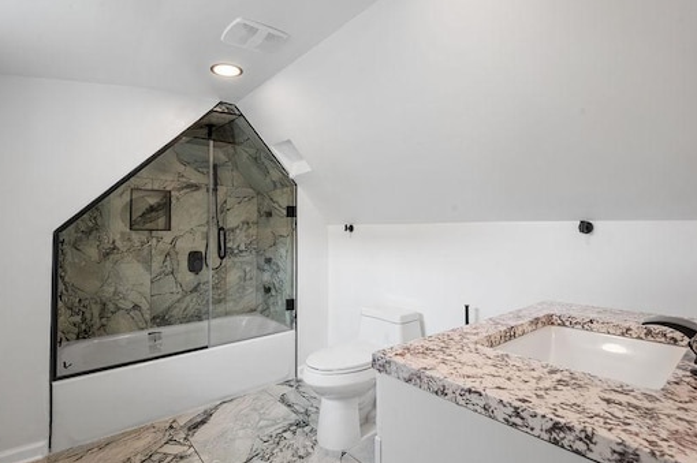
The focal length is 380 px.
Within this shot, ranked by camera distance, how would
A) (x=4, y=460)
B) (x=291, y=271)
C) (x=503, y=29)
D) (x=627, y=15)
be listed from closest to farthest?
(x=627, y=15) < (x=503, y=29) < (x=4, y=460) < (x=291, y=271)

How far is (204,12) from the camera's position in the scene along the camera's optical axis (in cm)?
156

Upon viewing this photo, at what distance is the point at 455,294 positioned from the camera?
237 centimetres

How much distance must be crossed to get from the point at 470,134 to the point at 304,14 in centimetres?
91

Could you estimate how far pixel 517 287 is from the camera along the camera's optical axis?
2.07m

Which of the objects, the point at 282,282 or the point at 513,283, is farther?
the point at 282,282

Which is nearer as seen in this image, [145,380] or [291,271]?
[145,380]

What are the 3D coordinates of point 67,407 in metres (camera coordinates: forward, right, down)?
(2.23, -1.62, 1.02)

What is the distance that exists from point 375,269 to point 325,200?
69cm

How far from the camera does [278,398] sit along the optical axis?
9.16ft

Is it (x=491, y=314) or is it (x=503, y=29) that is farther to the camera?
(x=491, y=314)

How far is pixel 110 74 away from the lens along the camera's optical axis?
2.18 meters

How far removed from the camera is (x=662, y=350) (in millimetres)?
1185

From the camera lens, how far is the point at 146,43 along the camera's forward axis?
182 centimetres

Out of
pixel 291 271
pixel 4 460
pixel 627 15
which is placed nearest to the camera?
pixel 627 15

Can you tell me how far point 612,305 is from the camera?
1700 mm

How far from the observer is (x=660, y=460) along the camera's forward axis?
0.54 m

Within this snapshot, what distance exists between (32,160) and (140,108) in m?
0.66

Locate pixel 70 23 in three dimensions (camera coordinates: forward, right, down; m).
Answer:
(1.61, -1.18, -0.89)

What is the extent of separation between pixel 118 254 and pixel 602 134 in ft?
10.2

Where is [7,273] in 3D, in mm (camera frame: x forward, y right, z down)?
(2094, -1856, 229)

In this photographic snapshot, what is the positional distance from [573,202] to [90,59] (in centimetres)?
251

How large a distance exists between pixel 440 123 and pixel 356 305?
1.75 metres
